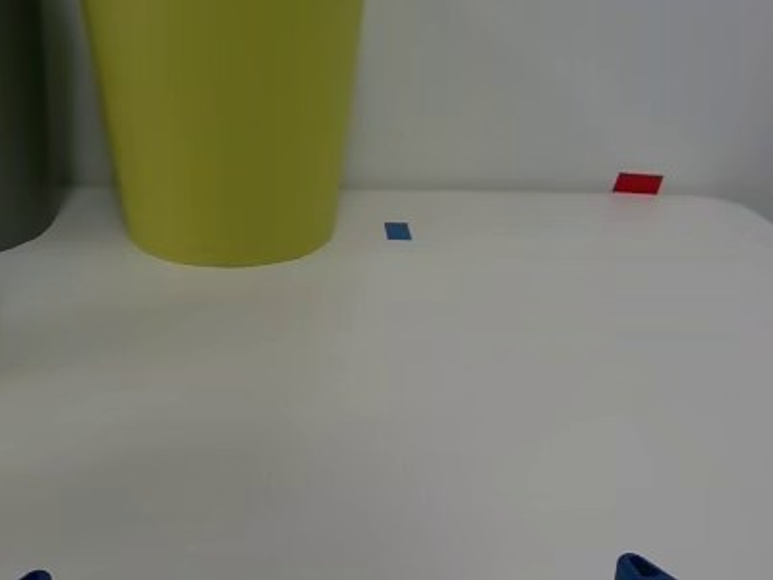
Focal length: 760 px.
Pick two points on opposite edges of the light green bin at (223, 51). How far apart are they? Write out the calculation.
Physical size ≈ 16.6 cm
Opposite edges: (96, 64), (352, 81)
Size in the image = √((352 − 96)² + (81 − 64)²) = 257 px
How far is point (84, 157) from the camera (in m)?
0.650
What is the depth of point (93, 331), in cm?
43.8
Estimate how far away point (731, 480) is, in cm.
34.7
